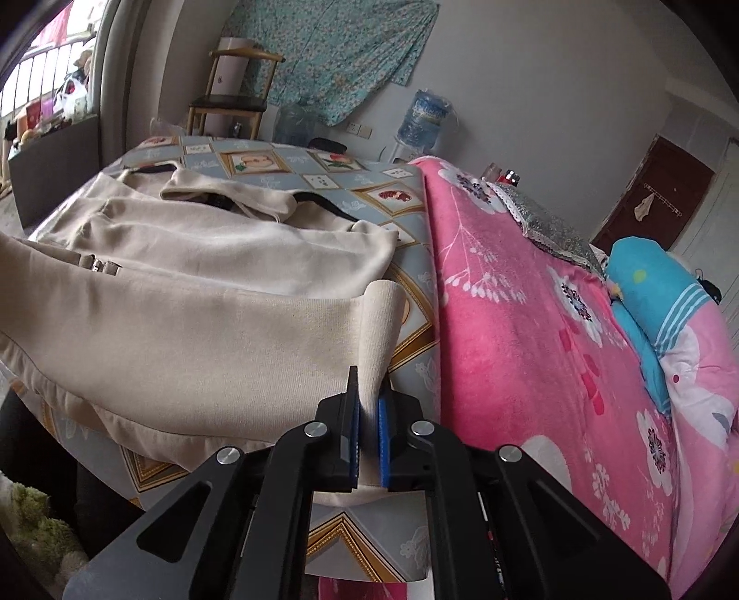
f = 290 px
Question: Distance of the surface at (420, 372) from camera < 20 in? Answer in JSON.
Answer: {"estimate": true}

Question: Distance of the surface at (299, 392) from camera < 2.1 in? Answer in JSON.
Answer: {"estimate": false}

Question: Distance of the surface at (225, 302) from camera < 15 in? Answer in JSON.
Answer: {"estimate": true}

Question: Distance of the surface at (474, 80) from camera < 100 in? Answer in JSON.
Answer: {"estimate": true}

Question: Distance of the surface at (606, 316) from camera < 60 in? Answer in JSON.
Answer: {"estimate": true}

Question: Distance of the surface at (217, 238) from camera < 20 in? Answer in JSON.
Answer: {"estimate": true}

